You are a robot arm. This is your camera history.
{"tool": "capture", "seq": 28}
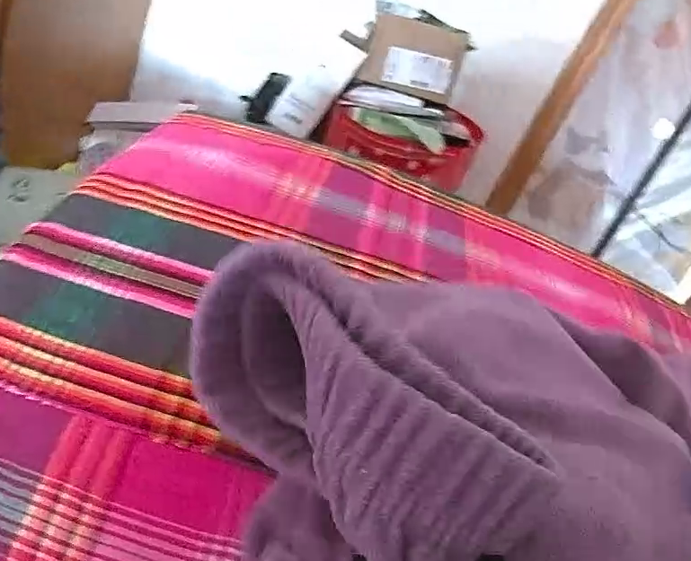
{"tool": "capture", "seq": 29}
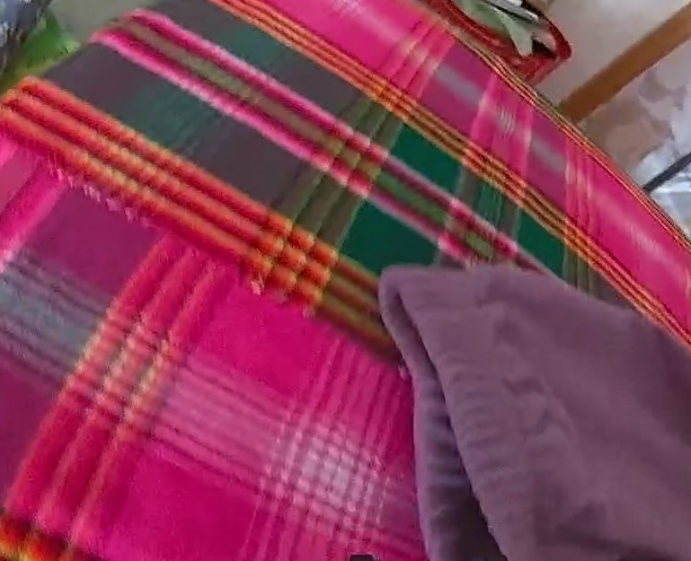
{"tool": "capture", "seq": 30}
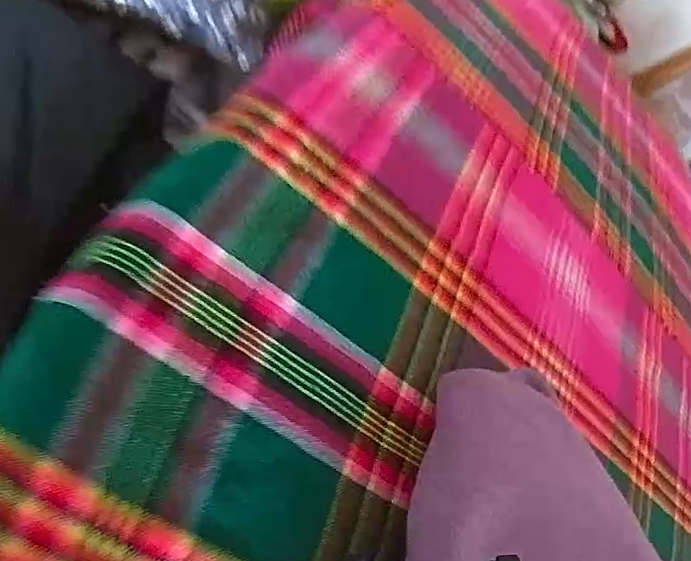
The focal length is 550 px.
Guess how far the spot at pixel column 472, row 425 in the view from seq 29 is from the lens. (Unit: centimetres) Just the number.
15.9
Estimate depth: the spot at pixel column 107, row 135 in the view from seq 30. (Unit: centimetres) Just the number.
26.0
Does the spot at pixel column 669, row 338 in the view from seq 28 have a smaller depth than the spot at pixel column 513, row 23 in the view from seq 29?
Yes.
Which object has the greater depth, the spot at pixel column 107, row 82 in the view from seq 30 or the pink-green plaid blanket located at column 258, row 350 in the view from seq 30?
spot at pixel column 107, row 82 in the view from seq 30
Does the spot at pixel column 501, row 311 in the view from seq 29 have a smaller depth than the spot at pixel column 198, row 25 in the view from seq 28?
Yes.
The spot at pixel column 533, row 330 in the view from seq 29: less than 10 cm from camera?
No.
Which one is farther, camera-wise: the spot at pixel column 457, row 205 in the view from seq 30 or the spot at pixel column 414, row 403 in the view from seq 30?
spot at pixel column 457, row 205 in the view from seq 30
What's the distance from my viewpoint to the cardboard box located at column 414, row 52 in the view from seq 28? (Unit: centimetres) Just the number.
108.7
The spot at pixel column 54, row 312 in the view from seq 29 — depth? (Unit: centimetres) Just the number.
14.4
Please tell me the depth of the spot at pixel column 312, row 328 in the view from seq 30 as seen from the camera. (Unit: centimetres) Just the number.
17.0
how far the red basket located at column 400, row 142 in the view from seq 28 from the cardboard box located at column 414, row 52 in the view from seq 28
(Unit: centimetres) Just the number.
22.6
